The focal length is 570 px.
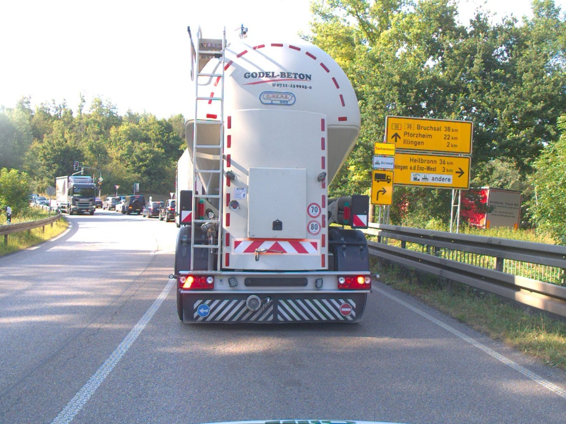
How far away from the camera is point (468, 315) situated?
26.3 ft

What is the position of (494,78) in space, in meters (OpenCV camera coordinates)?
(9.14, -5.52, 24.75)

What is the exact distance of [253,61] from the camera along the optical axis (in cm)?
753

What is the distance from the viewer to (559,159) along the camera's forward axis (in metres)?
15.3

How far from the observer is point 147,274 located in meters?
12.8

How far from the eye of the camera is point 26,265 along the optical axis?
1467cm

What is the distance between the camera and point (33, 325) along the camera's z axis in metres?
7.26

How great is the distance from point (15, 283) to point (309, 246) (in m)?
6.99

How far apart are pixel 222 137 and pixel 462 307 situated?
14.2 feet

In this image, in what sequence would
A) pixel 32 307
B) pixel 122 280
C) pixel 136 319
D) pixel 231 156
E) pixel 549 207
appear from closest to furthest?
pixel 231 156, pixel 136 319, pixel 32 307, pixel 122 280, pixel 549 207

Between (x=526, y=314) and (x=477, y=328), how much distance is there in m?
1.22

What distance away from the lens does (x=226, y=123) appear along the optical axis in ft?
24.1

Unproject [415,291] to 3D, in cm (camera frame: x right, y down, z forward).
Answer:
(242, 139, 1049)

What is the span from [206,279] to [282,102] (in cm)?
235

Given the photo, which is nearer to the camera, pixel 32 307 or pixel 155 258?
pixel 32 307

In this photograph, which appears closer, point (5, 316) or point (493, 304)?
point (5, 316)

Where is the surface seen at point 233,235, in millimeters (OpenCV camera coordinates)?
(-624, 277, 7185)

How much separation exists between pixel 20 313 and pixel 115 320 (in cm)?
152

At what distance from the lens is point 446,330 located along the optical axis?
7.45 m

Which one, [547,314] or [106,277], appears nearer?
[547,314]

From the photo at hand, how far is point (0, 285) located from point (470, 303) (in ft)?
28.5

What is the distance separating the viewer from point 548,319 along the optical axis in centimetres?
777

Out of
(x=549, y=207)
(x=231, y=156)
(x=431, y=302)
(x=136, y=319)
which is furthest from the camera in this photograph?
(x=549, y=207)
